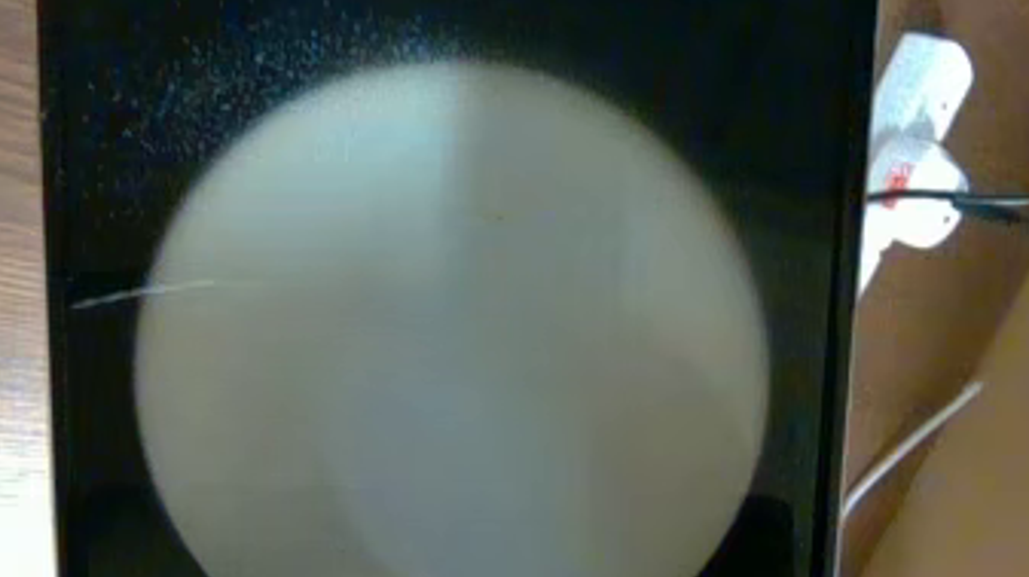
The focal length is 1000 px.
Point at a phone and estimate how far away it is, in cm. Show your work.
Pixel: (462, 102)
Edge pixels: (56, 418), (844, 418)
Size in the image = 844 - 56 = 788 px
True size ≈ 7.2 cm
Depth = focal length × true size / size in the image = 1000 × 7.2 / 788 = 9.1 cm
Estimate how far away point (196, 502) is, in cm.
9.1
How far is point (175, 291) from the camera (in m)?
0.087
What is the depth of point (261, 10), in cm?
8.4
